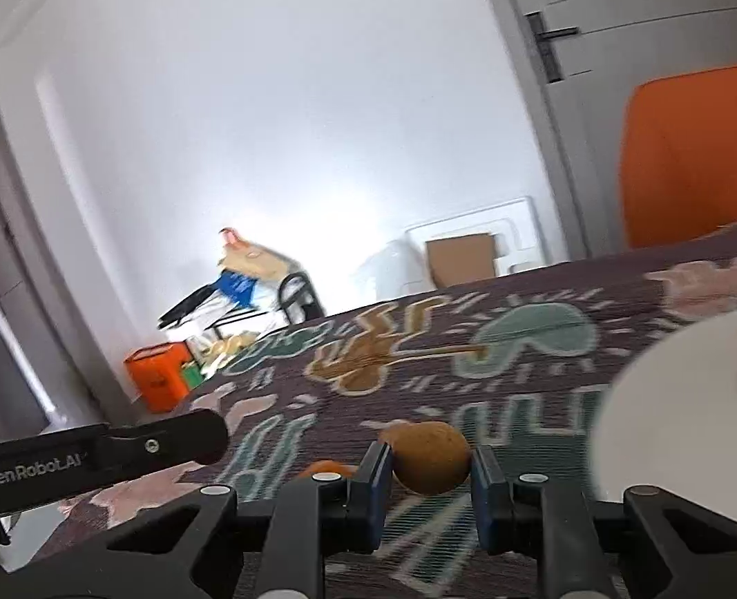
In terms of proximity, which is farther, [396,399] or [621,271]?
[621,271]

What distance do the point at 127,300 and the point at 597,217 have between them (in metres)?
2.332

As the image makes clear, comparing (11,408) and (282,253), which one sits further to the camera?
(11,408)

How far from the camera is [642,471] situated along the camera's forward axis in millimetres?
200

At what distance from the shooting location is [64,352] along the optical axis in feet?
8.573

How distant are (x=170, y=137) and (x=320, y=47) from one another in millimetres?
811

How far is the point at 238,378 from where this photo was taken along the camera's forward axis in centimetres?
56.2

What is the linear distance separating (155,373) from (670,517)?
2700mm

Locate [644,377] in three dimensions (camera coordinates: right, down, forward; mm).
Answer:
(145, 40, 242)

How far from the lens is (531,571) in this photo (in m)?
0.199

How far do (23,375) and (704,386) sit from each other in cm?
408.5

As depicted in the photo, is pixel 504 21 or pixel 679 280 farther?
pixel 504 21

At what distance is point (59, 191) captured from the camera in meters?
2.397

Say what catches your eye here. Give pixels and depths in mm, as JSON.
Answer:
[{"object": "white plate", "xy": [662, 414], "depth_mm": 227}]

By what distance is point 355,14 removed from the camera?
62.39 inches

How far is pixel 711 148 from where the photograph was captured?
586 mm

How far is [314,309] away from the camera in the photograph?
6.835 feet

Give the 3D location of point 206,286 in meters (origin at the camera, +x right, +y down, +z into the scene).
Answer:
(-0.705, -0.063, 2.171)
